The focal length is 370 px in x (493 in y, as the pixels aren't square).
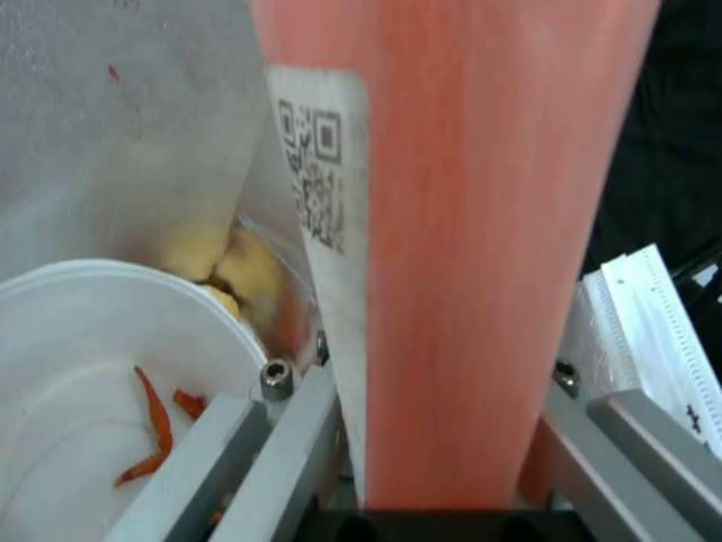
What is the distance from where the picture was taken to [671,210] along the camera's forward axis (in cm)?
58.2

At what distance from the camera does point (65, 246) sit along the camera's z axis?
0.883 ft

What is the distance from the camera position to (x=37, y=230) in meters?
0.244

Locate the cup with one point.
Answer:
(467,225)

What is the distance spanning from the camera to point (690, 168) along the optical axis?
21.67 inches

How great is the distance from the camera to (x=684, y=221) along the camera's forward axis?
0.581 m

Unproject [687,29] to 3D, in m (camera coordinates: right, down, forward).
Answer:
(0.486, -0.268, 0.540)

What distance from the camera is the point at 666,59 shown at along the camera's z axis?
0.557 m

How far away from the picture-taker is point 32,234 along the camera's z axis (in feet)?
0.795

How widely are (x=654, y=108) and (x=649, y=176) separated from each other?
7.9 cm

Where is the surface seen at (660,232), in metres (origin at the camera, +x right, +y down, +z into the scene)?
(0.498, -0.047, 0.602)

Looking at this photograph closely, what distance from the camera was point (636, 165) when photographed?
586 mm
